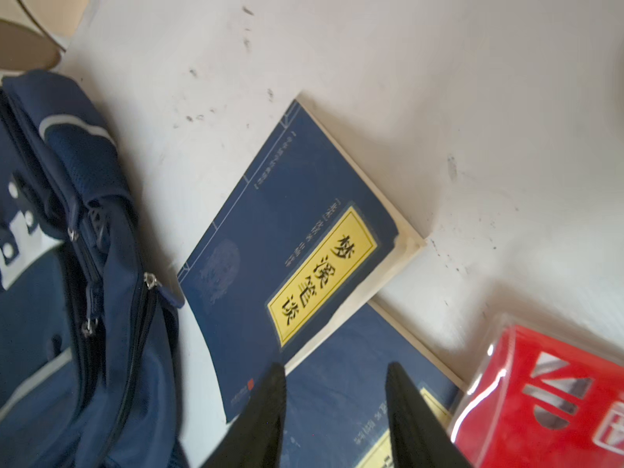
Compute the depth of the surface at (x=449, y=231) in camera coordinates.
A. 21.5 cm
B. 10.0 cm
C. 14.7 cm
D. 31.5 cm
C. 14.7 cm
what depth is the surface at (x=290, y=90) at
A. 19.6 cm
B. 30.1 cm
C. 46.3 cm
A. 19.6 cm
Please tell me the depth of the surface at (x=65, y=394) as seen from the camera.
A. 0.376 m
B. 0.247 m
B. 0.247 m
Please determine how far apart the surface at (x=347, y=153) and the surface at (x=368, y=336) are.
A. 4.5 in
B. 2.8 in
A. 4.5 in
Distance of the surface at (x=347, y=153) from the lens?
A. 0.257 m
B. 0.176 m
B. 0.176 m
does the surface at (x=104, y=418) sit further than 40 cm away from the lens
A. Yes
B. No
B. No
